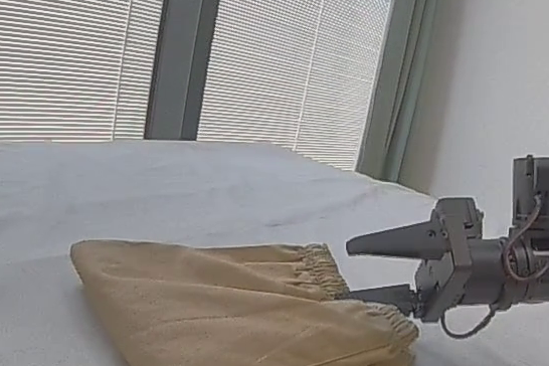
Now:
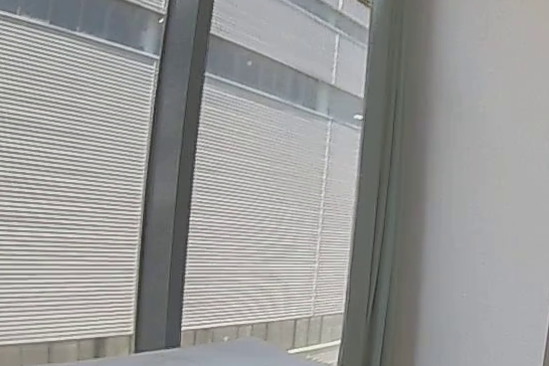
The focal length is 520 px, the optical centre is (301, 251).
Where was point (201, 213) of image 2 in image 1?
out of view
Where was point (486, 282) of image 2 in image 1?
[516, 122]
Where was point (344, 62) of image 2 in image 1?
out of view
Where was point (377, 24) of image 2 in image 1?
out of view
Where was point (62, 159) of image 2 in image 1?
out of view
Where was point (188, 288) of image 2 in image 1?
[209, 80]
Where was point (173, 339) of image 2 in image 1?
[189, 133]
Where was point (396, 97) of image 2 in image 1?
out of view
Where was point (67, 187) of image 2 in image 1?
out of view
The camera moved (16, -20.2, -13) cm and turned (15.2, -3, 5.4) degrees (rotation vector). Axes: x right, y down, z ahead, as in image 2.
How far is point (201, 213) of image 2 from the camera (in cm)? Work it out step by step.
Same point in image 1: out of view, so can't triangulate
Depth ≈ 179.0 cm
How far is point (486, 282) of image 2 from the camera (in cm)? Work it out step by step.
Same point in image 1: (516, 122)
Lens distortion: too large to triangulate
Depth ≈ 214.4 cm
